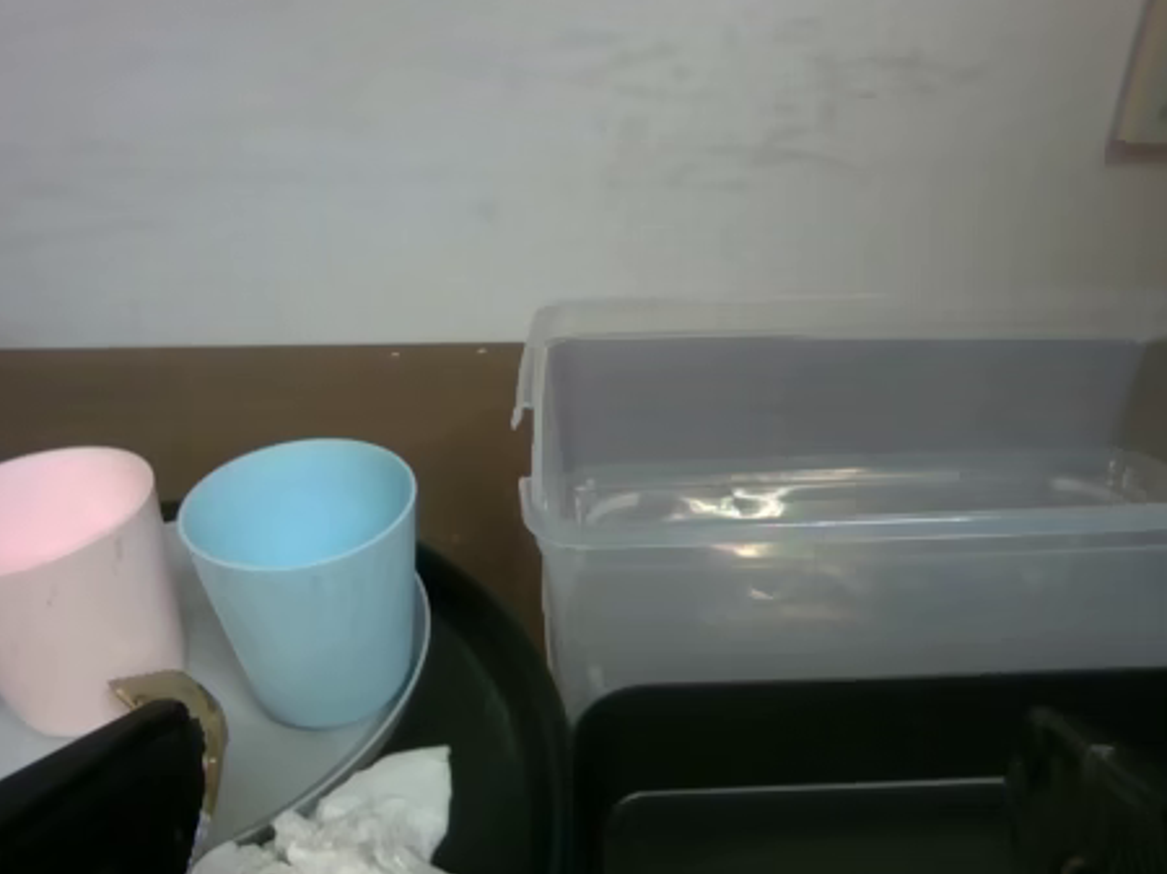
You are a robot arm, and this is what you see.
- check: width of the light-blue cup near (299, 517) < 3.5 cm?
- nope
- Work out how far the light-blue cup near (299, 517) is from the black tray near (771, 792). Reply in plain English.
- The 3D distance between the light-blue cup near (299, 517) and the black tray near (771, 792) comes to 19.8 cm.
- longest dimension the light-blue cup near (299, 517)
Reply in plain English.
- The span of the light-blue cup near (299, 517) along its longest direction is 10.2 cm.
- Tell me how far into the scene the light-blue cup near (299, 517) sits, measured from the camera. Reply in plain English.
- The range from the camera to the light-blue cup near (299, 517) is 31.9 cm.
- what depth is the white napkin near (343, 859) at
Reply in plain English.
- In this image, the depth of the white napkin near (343, 859) is roughly 23.0 cm.
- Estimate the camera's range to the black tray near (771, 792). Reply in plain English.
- The range from the camera to the black tray near (771, 792) is 28.6 cm.
